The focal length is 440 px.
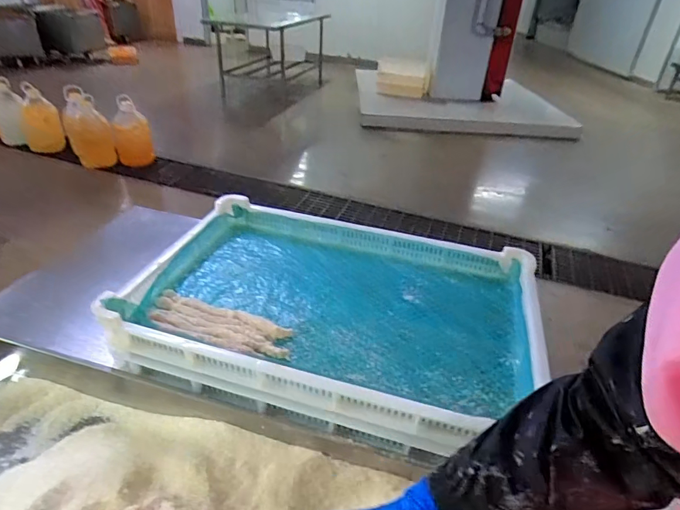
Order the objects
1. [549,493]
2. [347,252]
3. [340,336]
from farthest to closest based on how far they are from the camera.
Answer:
[347,252]
[340,336]
[549,493]

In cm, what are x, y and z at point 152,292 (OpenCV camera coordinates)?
(-28.9, 5.8, 67.0)

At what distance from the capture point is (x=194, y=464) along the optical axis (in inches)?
21.36

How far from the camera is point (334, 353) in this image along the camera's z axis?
23.78 inches

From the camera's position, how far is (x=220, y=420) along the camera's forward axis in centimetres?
59.6

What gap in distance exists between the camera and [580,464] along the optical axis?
0.362 metres

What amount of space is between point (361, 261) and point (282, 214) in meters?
0.183

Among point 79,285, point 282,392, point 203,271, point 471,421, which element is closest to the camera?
point 471,421

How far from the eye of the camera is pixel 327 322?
656 millimetres

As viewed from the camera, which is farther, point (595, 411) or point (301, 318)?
point (301, 318)

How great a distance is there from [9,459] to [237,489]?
32.1 centimetres

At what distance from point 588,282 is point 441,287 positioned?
2.239 m

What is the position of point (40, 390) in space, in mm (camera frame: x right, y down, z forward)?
(-456, 206, 658)

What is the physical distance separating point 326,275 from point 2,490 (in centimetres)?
52.3

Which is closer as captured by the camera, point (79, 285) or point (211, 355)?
point (211, 355)

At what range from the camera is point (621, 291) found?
246.6cm

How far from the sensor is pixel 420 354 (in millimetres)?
615

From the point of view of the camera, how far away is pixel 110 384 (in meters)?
0.663

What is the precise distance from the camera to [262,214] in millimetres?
865

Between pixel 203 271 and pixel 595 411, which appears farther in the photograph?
pixel 203 271

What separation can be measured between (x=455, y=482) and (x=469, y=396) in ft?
0.596

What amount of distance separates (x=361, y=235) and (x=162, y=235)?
596 mm

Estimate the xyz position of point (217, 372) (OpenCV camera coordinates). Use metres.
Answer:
(-0.158, 0.151, 0.561)
